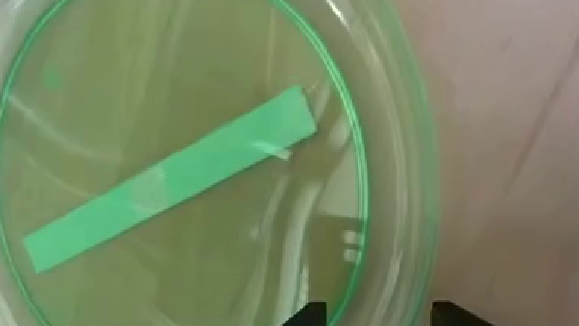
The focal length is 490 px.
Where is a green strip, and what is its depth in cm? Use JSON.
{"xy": [170, 178], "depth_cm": 13.7}
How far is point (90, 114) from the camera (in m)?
0.142
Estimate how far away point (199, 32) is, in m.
0.129
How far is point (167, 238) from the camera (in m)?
0.139
